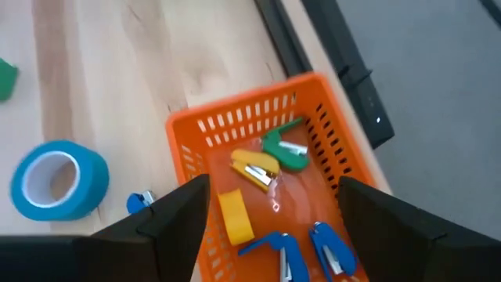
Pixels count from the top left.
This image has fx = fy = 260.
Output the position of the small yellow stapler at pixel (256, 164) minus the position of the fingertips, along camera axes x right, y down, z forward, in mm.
(-6, -1, 87)
